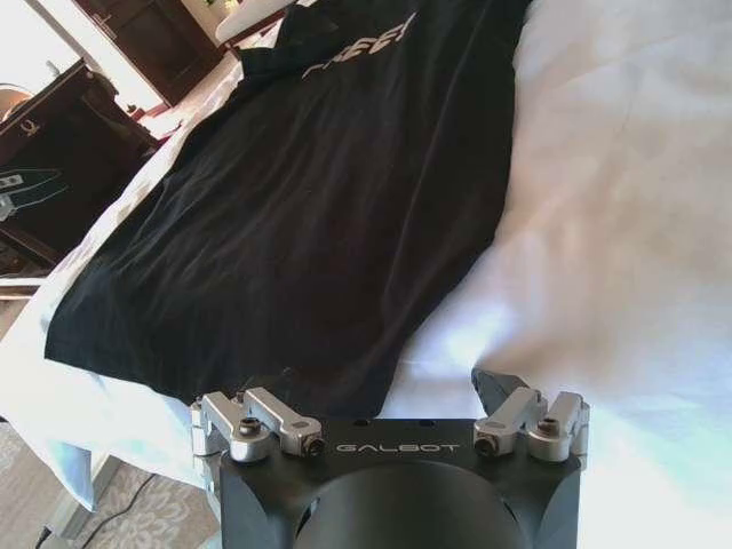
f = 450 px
From the viewpoint of this photo, the point at 37,122 is 257.4 cm away.
Relative to the camera, the point at 237,359 is deeper than the point at 674,496 by 13.6 cm.
The distance from the point at 450,98 to the point at 237,359 is 23.9 cm.
The distance from the camera to the point at 610,239 is 20.5 cm.
The extra depth of the point at 468,119 over the point at 711,360 is 15.1 cm.
